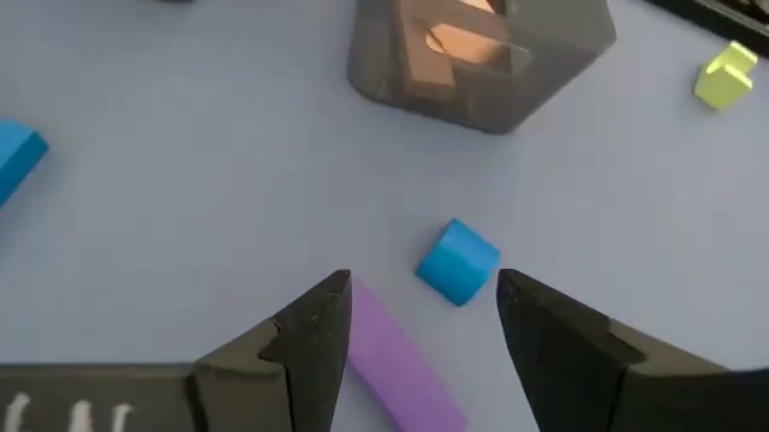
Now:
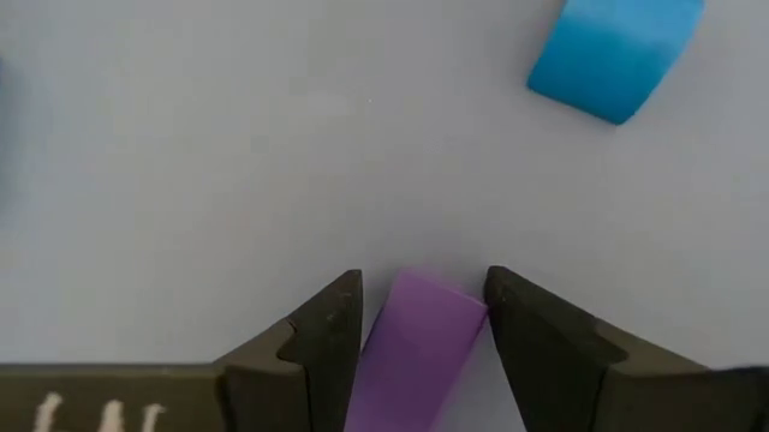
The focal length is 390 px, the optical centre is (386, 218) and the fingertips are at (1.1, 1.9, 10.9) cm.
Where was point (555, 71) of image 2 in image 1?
[431, 269]
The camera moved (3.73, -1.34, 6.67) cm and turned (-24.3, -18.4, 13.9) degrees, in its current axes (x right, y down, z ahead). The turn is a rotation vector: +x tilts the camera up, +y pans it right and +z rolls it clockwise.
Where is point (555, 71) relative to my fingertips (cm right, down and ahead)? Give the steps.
Match in image 1: (431, 269)
Lens distortion: too large to triangulate
Estimated depth ≈ 10.1 cm
Right of the camera = (x - centre x) · depth / focal length = (555 - 386) · 10.1 / 390 = 4.4 cm
Down from the camera = (y - centre y) · depth / focal length = (71 - 218) · 10.1 / 390 = -3.8 cm
From the fingertips = (right, down, depth) - fingertips = (4.4, -3.8, 10.1) - (1.1, 1.9, 10.9) = (3.3, -5.7, -0.8) cm
Is that point where the fingertips would close? no
